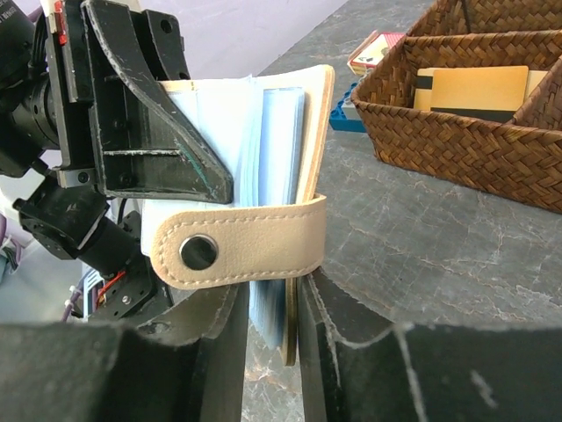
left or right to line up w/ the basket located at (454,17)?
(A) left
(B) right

B

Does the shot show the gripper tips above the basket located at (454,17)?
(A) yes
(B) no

B

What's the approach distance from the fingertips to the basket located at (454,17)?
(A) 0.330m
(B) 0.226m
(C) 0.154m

A

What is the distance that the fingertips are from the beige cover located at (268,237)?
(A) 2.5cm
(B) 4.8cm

B

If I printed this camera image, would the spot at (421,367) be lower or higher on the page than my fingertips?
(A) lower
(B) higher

A

